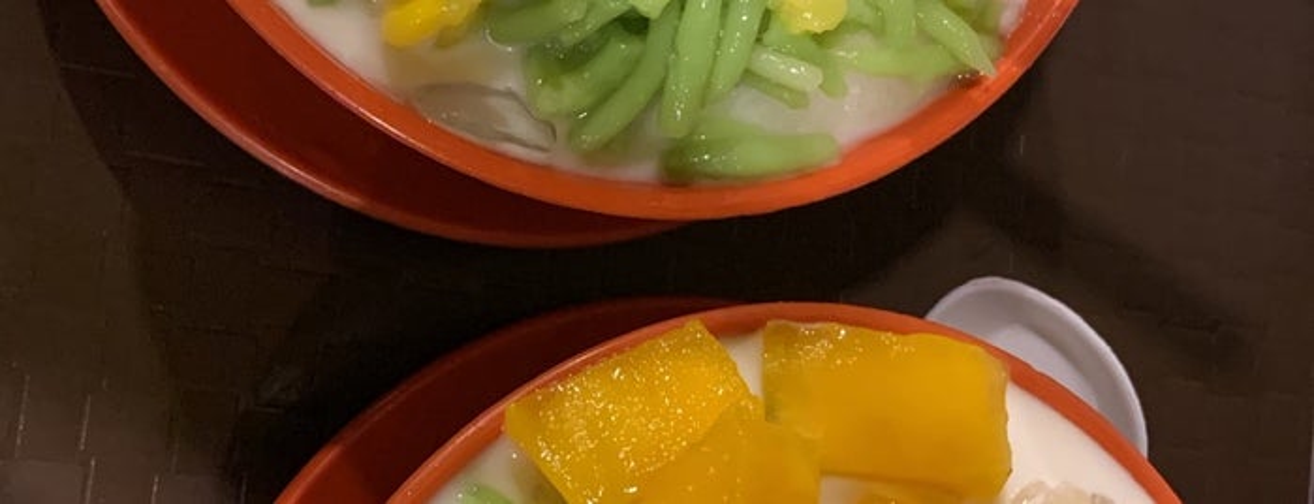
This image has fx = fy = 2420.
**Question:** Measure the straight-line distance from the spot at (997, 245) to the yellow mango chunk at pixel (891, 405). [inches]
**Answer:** 4.8

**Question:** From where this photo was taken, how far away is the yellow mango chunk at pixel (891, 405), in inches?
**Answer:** 16.1

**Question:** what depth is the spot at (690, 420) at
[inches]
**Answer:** 15.7

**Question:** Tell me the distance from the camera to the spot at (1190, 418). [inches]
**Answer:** 21.0

